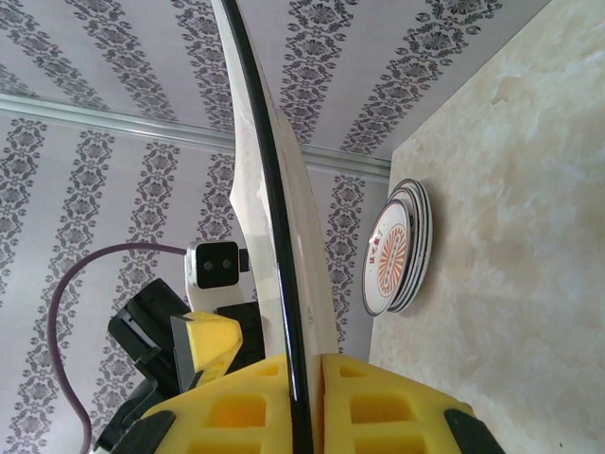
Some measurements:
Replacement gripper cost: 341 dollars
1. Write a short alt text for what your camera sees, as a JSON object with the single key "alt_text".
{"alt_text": "Sideways view past a yellow gripper holding a long white object with a dark edge, with a stack of round plates and patterned wallpaper behind."}
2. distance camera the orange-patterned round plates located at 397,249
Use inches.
21.6 in.
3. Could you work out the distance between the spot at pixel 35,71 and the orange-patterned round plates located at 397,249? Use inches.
26.4 in.
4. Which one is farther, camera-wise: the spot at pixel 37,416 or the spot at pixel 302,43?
The spot at pixel 37,416.
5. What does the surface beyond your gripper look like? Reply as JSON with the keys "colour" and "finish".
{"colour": "cream-beige", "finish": "mottled, marble-like"}
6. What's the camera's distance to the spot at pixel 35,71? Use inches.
24.7 in.
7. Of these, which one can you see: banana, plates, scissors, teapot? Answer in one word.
Plates
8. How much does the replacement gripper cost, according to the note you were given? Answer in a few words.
341 dollars
